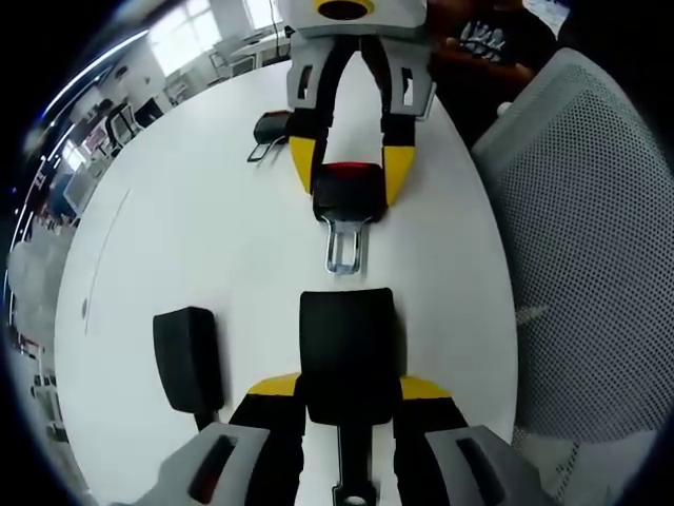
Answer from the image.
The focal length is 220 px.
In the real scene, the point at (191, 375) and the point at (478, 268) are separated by 21.0 cm, point to point.
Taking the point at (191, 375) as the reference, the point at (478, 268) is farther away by 3.5 cm.
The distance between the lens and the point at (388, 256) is 15.1 cm.
